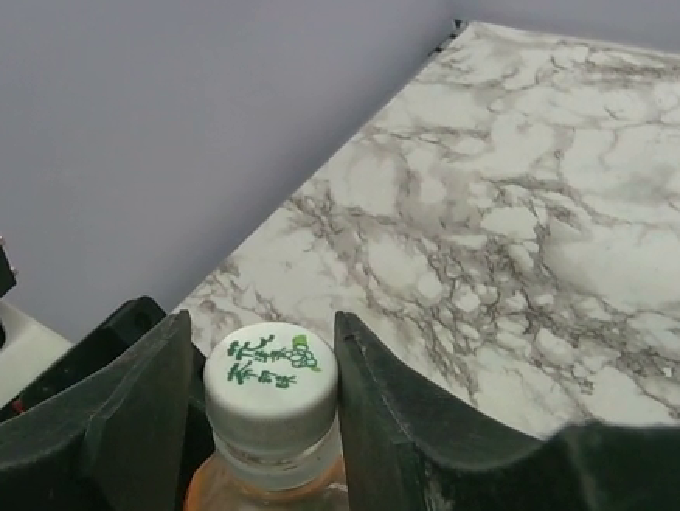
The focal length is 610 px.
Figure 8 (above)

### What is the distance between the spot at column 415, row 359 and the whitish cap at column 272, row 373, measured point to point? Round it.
roughly 18 inches

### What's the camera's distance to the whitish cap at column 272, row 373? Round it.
roughly 5 inches

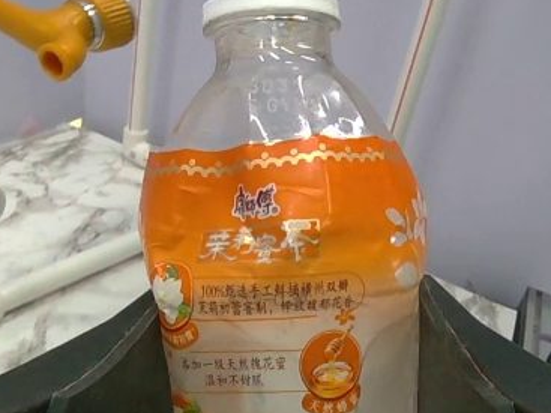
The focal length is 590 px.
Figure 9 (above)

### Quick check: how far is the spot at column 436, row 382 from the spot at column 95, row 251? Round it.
roughly 23 inches

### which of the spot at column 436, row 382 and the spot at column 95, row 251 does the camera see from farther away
the spot at column 95, row 251

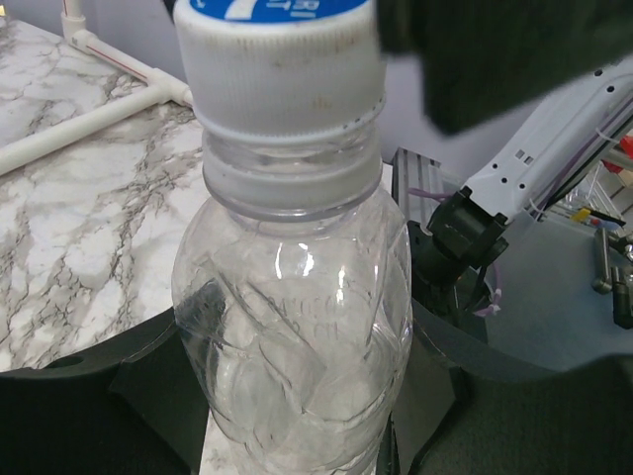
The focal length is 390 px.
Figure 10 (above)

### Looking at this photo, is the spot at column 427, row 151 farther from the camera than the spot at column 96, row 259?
yes

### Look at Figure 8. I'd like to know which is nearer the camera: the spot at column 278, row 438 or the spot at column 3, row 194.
the spot at column 278, row 438

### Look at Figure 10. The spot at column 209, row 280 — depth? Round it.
roughly 3 inches

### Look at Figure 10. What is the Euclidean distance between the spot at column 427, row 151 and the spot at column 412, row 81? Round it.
roughly 6 inches

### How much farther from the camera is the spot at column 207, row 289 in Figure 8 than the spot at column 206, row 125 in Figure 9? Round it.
25 inches

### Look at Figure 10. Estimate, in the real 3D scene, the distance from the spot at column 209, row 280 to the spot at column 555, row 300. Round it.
roughly 26 inches

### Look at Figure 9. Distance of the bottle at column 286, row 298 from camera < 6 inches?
yes

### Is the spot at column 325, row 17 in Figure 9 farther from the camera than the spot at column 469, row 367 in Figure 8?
no

